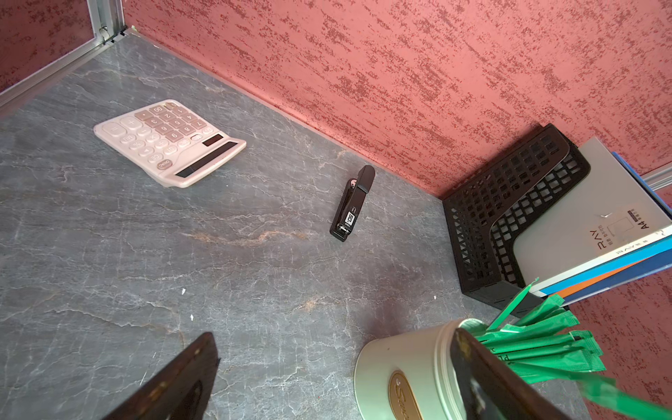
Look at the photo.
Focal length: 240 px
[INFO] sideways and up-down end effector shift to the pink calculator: 22.2 cm left, then 1.9 cm up
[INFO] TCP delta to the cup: 6.9 cm right, then 16.7 cm down, then 8.3 cm forward
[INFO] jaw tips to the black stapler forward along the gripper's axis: 31.0 cm
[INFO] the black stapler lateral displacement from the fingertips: 3.4 cm right
